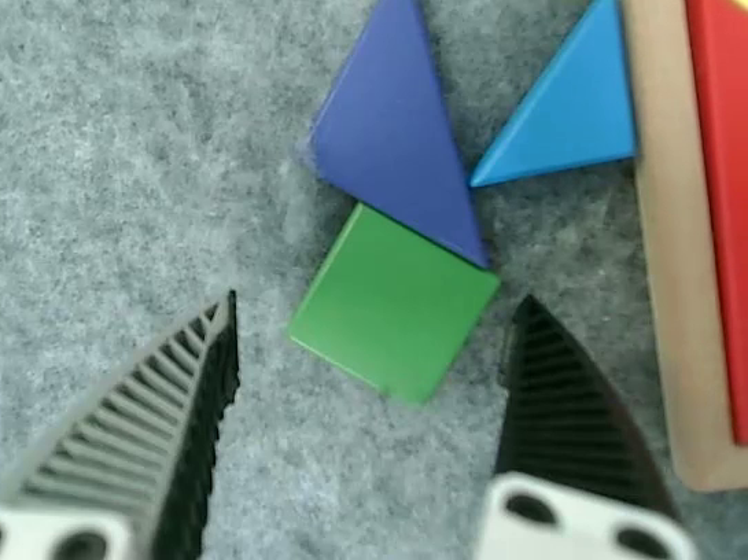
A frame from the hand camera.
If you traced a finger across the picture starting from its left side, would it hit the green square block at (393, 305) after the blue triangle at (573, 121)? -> no
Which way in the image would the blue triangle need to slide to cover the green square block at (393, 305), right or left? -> left
